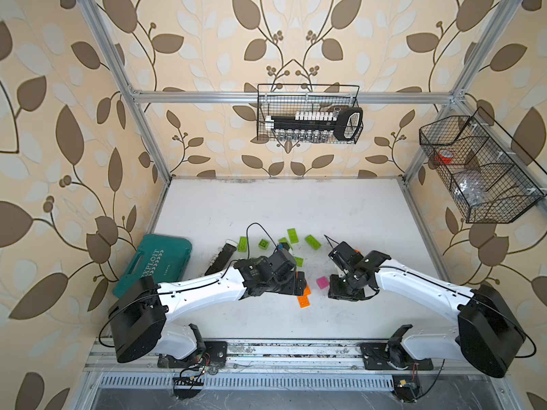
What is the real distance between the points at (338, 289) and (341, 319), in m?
0.148
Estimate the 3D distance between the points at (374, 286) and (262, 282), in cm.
26.9
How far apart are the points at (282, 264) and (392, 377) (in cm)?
48.3
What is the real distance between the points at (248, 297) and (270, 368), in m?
0.304
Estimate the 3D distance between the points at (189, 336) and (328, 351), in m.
0.418
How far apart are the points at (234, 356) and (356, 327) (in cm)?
39.8
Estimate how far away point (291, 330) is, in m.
0.804
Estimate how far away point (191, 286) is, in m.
0.490
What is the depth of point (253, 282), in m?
0.564
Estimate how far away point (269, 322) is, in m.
0.823
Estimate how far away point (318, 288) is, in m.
0.891
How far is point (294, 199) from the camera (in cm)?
116.6
